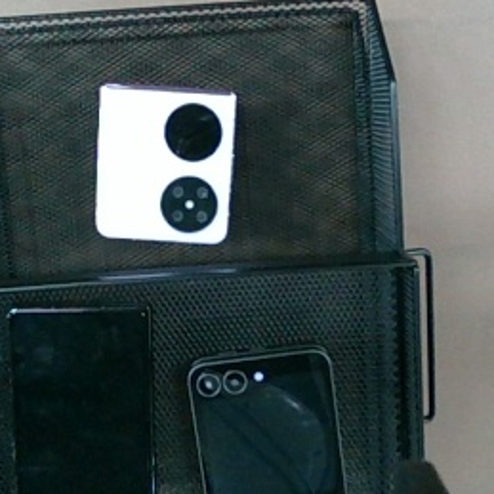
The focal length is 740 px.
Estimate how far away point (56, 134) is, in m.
0.49
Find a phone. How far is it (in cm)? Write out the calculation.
Position in the image: (82, 361)
Edges: (15, 453), (151, 449)
Size in the image = sqrt((151 - 15)**2 + (453 - 449)**2) = 136 px
Physical size ~ 6.8 cm
Distance from the camera = focal length * physical size / size in the image = 740 * 6.8 / 136 = 37.0 cm
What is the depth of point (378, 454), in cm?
45.7
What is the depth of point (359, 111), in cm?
48.2
